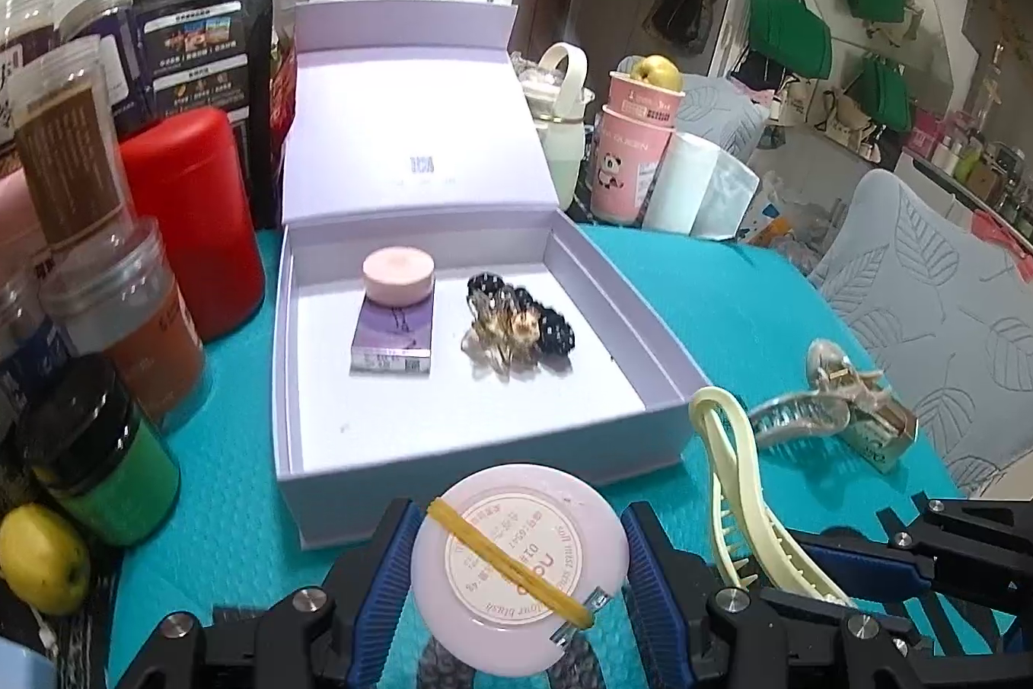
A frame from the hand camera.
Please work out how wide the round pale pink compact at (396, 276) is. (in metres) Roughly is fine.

About 0.05 m, judging by the image.

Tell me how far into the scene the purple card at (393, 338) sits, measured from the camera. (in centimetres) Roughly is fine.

It's 28 cm away.

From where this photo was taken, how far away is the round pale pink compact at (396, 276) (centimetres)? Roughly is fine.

Estimated at 29 cm.

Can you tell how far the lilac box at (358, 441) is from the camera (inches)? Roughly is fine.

Depth: 10 in.

